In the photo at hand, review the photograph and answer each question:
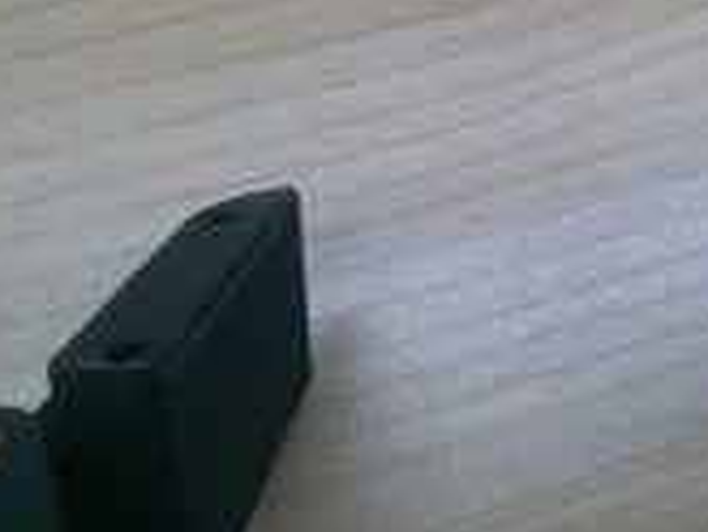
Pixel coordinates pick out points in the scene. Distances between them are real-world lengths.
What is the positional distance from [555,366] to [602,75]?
1.72 inches

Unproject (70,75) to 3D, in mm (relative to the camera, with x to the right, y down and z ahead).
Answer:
(-39, -27, 138)

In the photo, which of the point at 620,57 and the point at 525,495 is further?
the point at 620,57

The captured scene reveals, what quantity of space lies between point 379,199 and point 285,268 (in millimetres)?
35

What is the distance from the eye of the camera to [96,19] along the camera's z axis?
0.465ft

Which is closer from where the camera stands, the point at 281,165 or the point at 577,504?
the point at 577,504

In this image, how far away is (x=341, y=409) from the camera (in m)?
0.113

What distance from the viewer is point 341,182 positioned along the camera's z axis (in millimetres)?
126

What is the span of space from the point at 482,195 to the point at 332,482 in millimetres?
41

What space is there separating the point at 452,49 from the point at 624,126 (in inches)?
1.07

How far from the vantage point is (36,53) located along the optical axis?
0.460ft

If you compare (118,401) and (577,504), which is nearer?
(118,401)

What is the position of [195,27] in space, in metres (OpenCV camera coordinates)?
(-0.022, -0.035, 0.139)

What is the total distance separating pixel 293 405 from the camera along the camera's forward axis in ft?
0.358

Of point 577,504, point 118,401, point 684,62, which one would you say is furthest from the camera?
point 684,62

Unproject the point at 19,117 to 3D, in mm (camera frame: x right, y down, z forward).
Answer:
(-45, -21, 136)

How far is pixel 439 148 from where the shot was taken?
0.126 meters

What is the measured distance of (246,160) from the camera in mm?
129

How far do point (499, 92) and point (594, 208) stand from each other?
0.072 feet

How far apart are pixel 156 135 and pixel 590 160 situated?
0.059m

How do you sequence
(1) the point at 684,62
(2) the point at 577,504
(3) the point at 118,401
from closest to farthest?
(3) the point at 118,401 → (2) the point at 577,504 → (1) the point at 684,62

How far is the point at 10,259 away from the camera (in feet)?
0.416

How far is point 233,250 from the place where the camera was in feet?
0.277
